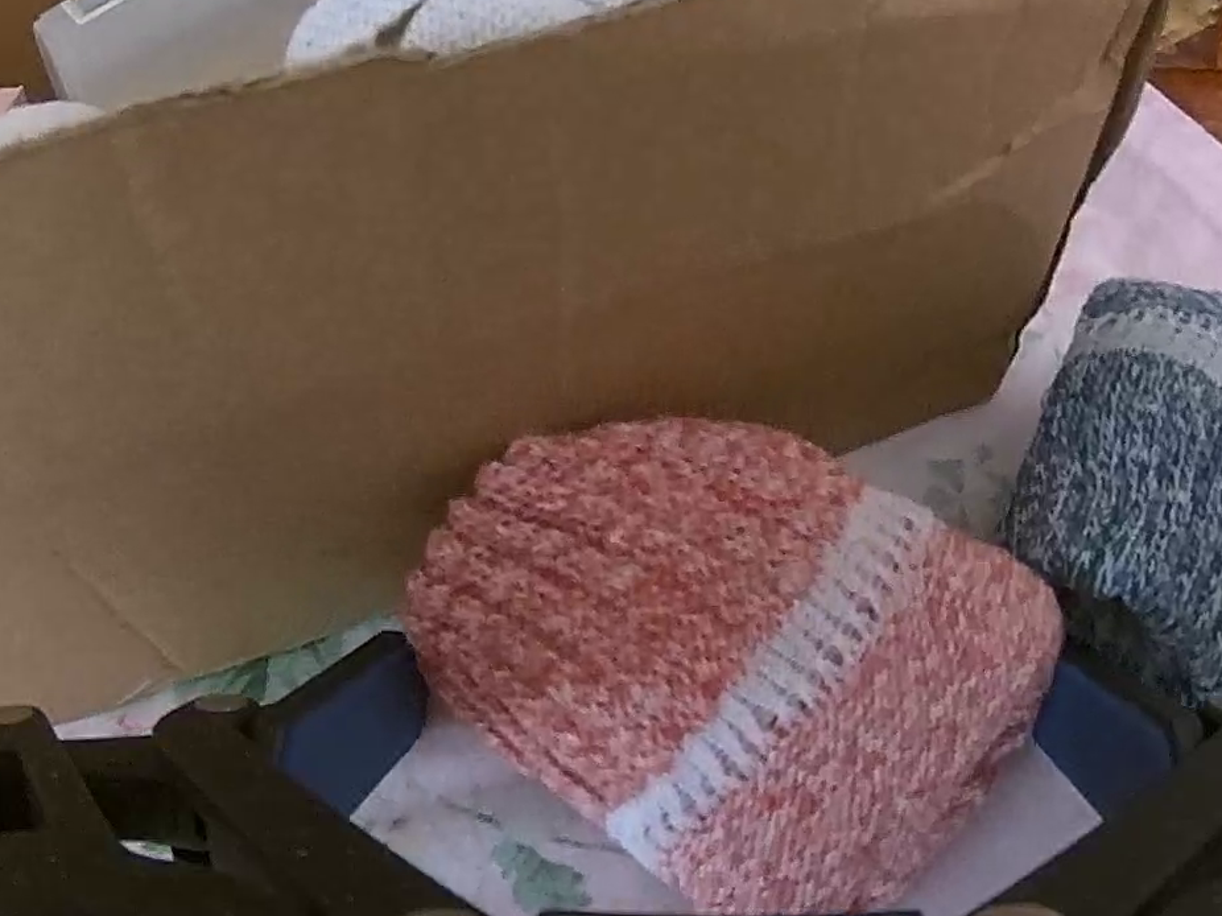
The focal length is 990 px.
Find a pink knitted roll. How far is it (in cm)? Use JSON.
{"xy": [737, 652], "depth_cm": 12.2}
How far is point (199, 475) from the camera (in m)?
0.108
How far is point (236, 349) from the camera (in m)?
0.097
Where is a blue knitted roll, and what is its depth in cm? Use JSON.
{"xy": [1184, 444], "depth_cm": 14.5}
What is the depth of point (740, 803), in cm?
11.7
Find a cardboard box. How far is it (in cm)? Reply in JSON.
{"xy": [114, 413], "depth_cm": 9.4}
